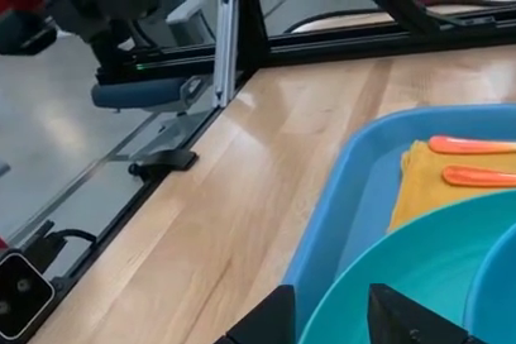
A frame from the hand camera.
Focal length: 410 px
1. Without any mirroring error, which side of the gripper does the fork at [444, 144] show up on in the camera image, right or left?
right
2. Suppose a fan blew on the fork at [444, 144] from the side that faces the centre of the picture. Which way would it get pushed, right or left?
right
